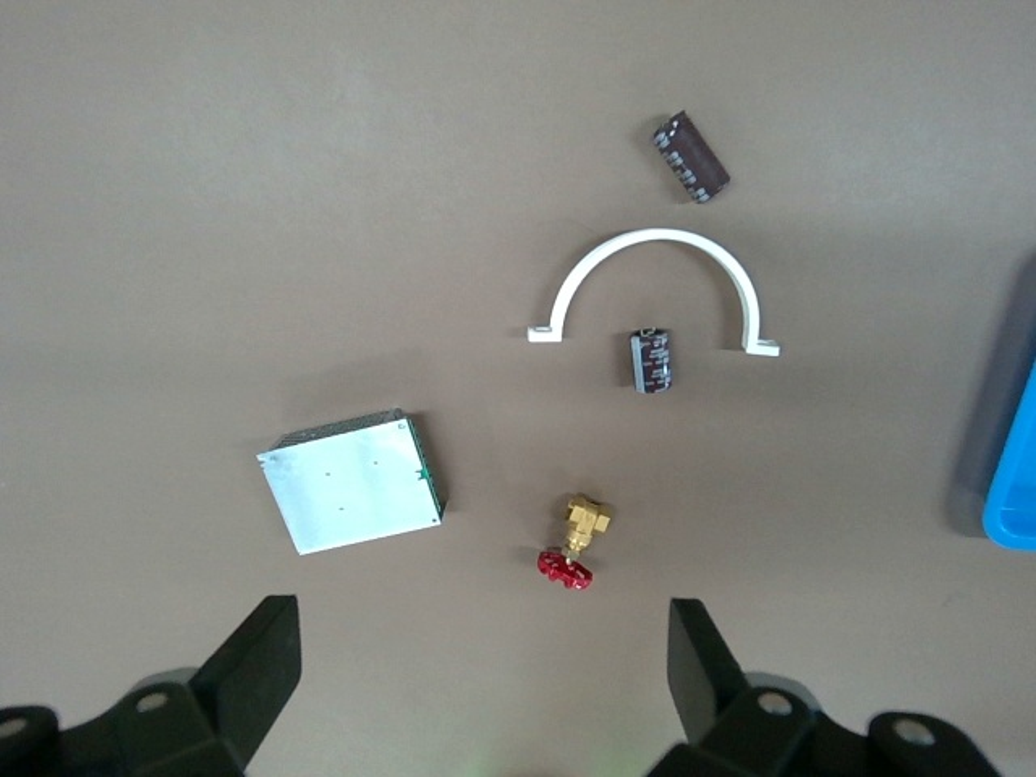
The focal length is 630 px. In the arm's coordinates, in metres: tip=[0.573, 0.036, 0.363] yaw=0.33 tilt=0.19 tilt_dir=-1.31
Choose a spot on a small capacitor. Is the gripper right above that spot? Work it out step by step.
Small capacitor: at (649, 343)
Spot straight below the gripper: (515, 348)
Offset right in the image ≈ 0.106 m
Offset up in the image ≈ 0.007 m
Image right, in the arm's axes = (cos(yaw), sin(yaw)) = (cos(0.33), sin(0.33)) = (0.946, 0.324)
Image up, in the arm's axes = (-sin(yaw), cos(yaw)) = (-0.324, 0.946)
Move = offset right × image right + offset up × image up = 0.106 × (0.946, 0.324) + 0.007 × (-0.324, 0.946) = (0.098, 0.041) m
New position = tip + move = (0.573, 0.036) + (0.098, 0.041) = (0.671, 0.077) m
Distance to move = √(0.098² + 0.041²) = 0.106 m
Lined up (within 0.02 m)? 0.106 ≥ 0.02, so no
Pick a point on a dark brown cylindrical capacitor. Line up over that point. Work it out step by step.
Dark brown cylindrical capacitor: at (682, 144)
Spot straight below the gripper: (515, 348)
Offset right in the image ≈ 0.124 m
Offset up in the image ≈ 0.153 m
Image right, in the arm's axes = (cos(yaw), sin(yaw)) = (cos(0.33), sin(0.33)) = (0.946, 0.324)
Image up, in the arm's axes = (-sin(yaw), cos(yaw)) = (-0.324, 0.946)
Move = offset right × image right + offset up × image up = 0.124 × (0.946, 0.324) + 0.153 × (-0.324, 0.946) = (0.068, 0.185) m
New position = tip + move = (0.573, 0.036) + (0.068, 0.185) = (0.641, 0.221) m
Distance to move = √(0.068² + 0.185²) = 0.197 m
Lined up before the move (within 0.02 m)? 0.197 ≥ 0.02, so no
